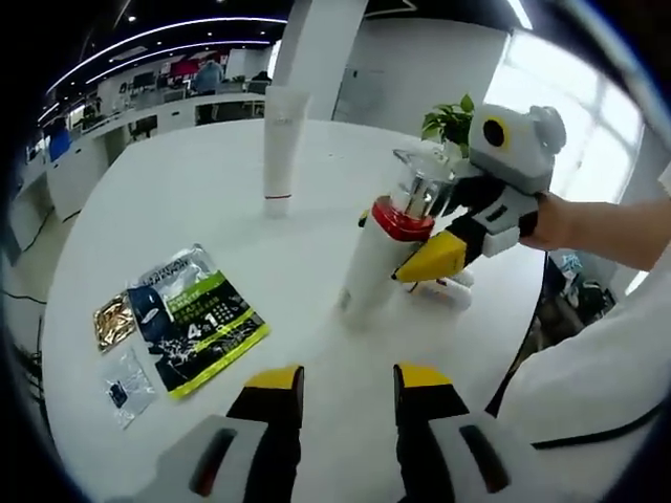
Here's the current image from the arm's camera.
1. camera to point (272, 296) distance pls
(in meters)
0.223 m
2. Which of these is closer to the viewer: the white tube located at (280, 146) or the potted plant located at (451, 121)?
the white tube
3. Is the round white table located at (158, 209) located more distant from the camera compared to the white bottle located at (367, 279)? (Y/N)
Y
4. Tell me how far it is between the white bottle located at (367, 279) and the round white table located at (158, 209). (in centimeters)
36.2 cm
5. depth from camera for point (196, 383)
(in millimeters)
138 mm
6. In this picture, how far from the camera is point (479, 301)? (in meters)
0.296 m
